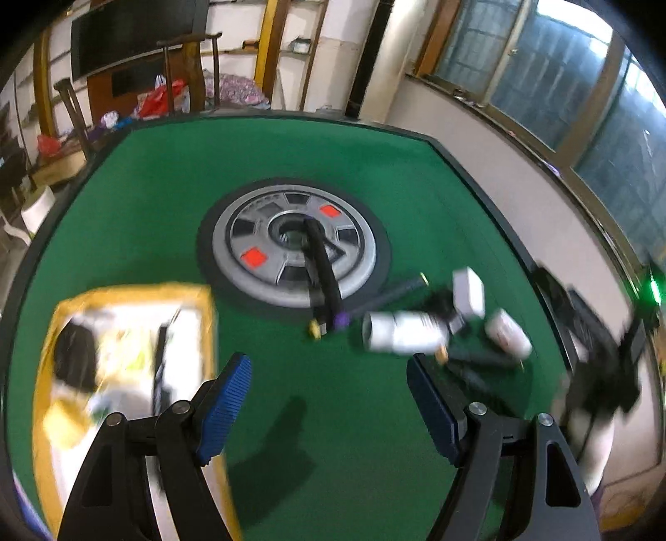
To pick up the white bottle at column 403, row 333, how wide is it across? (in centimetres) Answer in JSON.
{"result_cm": 3.9}

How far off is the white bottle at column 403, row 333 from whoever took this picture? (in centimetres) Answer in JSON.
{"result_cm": 21.2}

